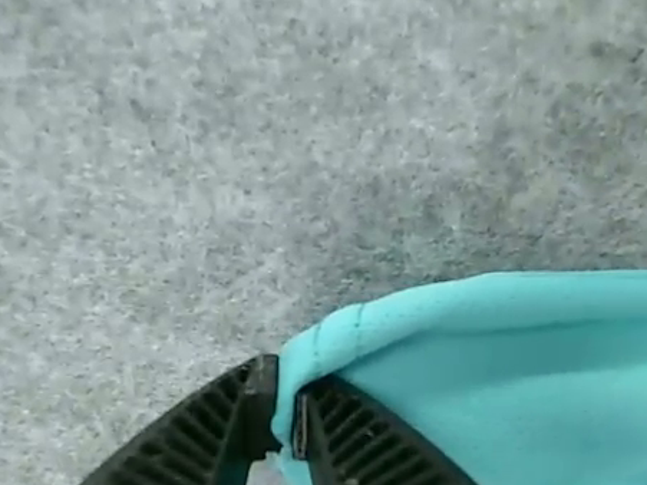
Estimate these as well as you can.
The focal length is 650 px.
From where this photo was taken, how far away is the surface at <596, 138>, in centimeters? About 12.4 cm
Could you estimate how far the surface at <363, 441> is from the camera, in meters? About 0.104 m
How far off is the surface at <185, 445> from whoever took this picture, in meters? About 0.100 m
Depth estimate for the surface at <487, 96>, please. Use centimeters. About 12.3 cm
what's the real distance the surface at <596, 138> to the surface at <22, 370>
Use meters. About 0.129 m
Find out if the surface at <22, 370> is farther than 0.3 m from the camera No
